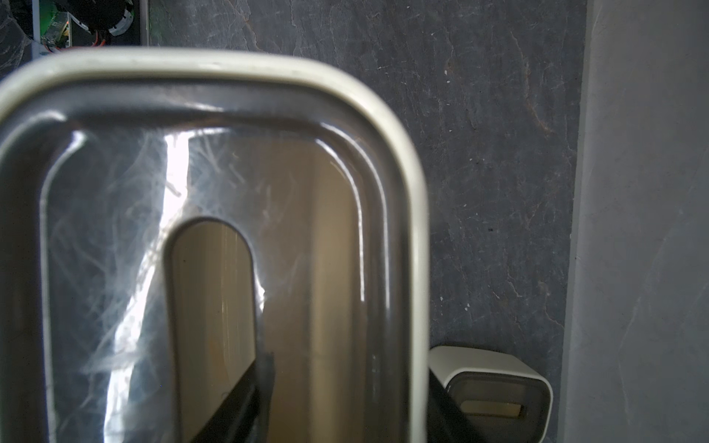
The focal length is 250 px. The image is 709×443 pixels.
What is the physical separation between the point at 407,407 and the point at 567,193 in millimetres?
546

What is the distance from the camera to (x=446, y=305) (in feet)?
1.393

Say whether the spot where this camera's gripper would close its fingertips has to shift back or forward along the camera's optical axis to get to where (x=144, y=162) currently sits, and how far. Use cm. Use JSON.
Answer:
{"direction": "back", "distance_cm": 2.6}

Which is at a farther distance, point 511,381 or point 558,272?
point 558,272

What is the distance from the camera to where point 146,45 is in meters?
0.325

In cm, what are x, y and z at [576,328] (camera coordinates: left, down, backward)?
(-44.5, 18.8, -47.1)

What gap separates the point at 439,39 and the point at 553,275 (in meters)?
0.434

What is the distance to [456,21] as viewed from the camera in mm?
392

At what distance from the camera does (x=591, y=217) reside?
451mm

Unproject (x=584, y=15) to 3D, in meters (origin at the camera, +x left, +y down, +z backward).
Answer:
(-0.420, -0.333, -0.430)

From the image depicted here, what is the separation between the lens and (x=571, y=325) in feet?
1.544

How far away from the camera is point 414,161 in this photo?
2.37 inches

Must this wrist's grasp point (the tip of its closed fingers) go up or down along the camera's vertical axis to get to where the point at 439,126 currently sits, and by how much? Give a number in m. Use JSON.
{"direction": "up", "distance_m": 0.194}

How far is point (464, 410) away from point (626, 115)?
511mm

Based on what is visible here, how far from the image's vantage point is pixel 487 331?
0.441m

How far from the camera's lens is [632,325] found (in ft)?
1.302

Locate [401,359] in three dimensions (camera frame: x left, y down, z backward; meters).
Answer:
(-0.014, 0.030, -0.058)

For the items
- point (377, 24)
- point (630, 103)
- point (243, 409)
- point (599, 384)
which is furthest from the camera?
point (599, 384)

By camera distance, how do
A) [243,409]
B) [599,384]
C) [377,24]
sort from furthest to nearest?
1. [599,384]
2. [377,24]
3. [243,409]

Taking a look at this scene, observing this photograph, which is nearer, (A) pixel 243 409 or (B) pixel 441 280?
(A) pixel 243 409

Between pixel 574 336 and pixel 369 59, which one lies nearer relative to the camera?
pixel 369 59

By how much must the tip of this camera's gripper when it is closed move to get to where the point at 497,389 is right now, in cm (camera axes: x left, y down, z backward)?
(-23.8, 18.8, -28.4)

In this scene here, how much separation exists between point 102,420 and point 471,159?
470mm

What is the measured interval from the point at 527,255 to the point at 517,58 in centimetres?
31.4

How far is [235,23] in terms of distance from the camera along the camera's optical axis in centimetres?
34.1

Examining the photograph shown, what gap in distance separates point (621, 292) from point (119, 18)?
2.682 feet

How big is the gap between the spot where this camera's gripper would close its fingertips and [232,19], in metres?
0.422
